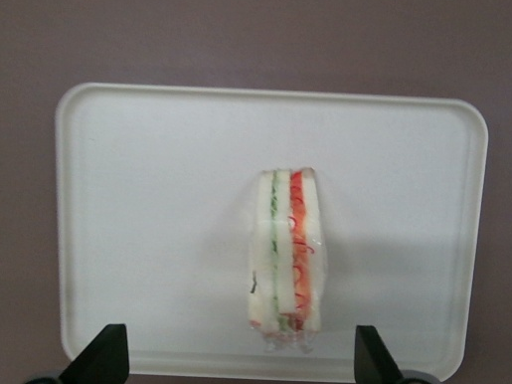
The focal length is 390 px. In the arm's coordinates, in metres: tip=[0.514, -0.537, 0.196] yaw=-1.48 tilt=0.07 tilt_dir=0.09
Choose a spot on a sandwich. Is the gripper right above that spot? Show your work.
Sandwich: at (289, 256)
Spot straight below the gripper: (256, 259)
Gap right in the picture ≈ 0.025 m
Gap up in the picture ≈ 0.004 m
Picture right, in the arm's axes = (cos(yaw), sin(yaw)) = (cos(-1.48), sin(-1.48)) = (0.091, -0.996)
Picture up, in the arm's axes = (-sin(yaw), cos(yaw)) = (0.996, 0.091)
Move = gap right * picture right + gap up * picture up = 0.025 * (0.091, -0.996) + 0.004 * (0.996, 0.091) = (0.006, -0.025) m
Target = tip + move = (0.514, -0.537) + (0.006, -0.025) = (0.520, -0.562) m
Length of the move = sqrt(0.006^2 + (-0.025)^2) = 0.026 m
Lined up (within 0.02 m)? 0.026 >= 0.02, so no
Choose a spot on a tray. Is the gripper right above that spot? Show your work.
Tray: at (152, 213)
Spot straight below the gripper: (256, 259)
Gap right in the picture ≈ -0.097 m
Gap up in the picture ≈ 0.030 m
Picture right, in the arm's axes = (cos(yaw), sin(yaw)) = (cos(-1.48), sin(-1.48)) = (0.091, -0.996)
Picture up, in the arm's axes = (-sin(yaw), cos(yaw)) = (0.996, 0.091)
Move = gap right * picture right + gap up * picture up = -0.097 * (0.091, -0.996) + 0.030 * (0.996, 0.091) = (0.021, 0.099) m
Target = tip + move = (0.514, -0.537) + (0.021, 0.099) = (0.535, -0.438) m
Length of the move = sqrt(0.021^2 + 0.099^2) = 0.101 m
Lined up (within 0.02 m)? 0.101 >= 0.02, so no
